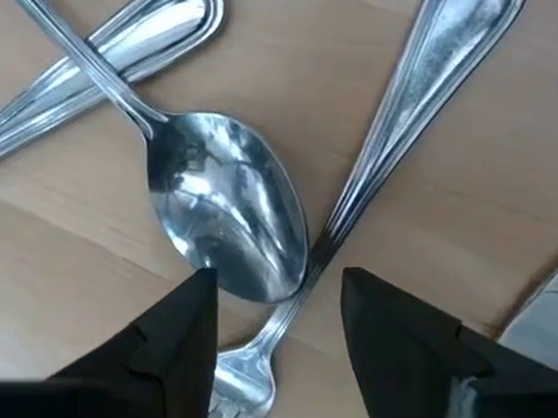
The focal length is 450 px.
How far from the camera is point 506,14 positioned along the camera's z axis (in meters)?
0.113

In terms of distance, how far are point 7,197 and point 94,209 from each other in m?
0.031

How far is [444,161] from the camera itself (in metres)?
0.122

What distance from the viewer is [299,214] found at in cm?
12.0

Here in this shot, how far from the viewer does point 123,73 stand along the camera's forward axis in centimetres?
12.6

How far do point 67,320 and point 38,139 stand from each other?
61 millimetres

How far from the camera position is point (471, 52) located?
0.116 metres

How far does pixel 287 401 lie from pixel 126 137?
95 mm

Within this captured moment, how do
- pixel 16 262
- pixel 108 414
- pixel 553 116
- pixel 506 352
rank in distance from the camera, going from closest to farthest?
pixel 108 414
pixel 506 352
pixel 553 116
pixel 16 262

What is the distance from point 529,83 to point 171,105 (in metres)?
0.092

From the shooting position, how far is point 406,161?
123mm

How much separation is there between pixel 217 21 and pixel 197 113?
0.99 inches

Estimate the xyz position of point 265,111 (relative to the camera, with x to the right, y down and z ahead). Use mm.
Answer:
(-4, -27, 125)

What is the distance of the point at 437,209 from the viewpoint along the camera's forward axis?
0.125m

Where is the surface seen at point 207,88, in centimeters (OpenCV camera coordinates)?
(-2.0, -3.3, 12.6)

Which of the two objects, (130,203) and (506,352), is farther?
(130,203)

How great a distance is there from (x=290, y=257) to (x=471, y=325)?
0.055m

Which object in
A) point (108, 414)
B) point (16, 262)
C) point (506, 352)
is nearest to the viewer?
point (108, 414)

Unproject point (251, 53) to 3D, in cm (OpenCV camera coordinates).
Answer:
(-0.8, -4.2, 12.3)

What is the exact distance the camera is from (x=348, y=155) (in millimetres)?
125

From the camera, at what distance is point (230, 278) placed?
123mm

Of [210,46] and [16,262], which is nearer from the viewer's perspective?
[210,46]
